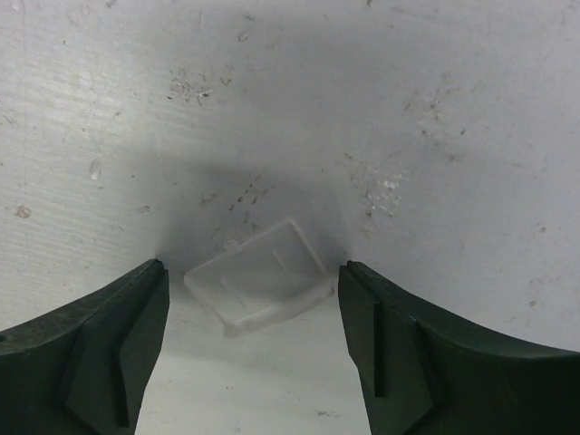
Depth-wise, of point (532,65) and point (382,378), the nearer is point (382,378).
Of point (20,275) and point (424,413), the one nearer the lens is point (424,413).
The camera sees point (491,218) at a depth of 14.9cm.
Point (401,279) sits 16.0cm from the camera.
